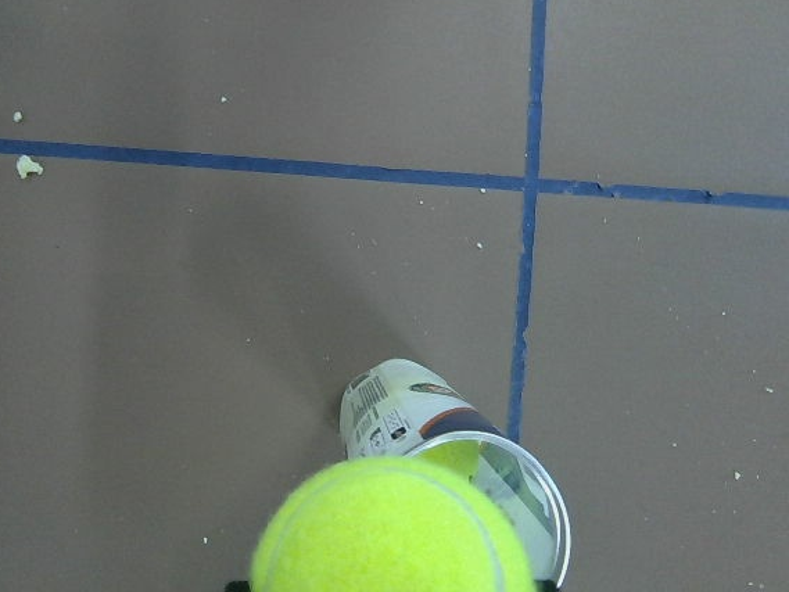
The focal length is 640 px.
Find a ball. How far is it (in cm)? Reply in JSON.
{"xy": [390, 523], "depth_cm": 14.2}
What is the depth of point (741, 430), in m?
0.45
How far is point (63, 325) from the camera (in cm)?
42.6
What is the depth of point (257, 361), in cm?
43.1
